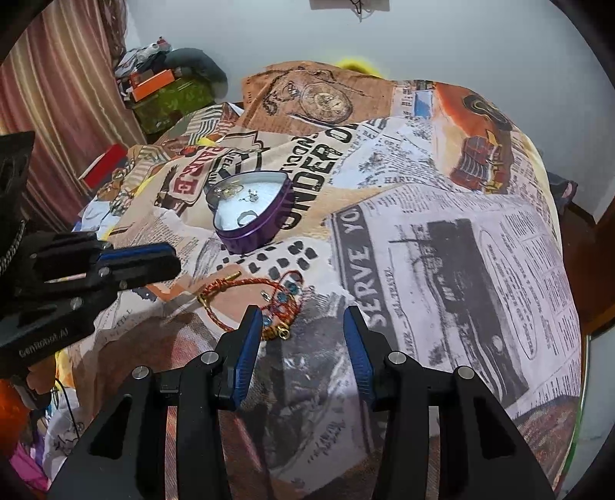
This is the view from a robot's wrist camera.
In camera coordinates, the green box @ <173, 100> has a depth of 44.1 inches.
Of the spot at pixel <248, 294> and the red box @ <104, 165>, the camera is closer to the spot at pixel <248, 294>.
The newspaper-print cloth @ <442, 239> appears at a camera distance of 7.1 inches.
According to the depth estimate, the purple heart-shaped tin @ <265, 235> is 9.3 inches from the camera.
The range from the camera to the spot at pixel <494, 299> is 5.7 inches.
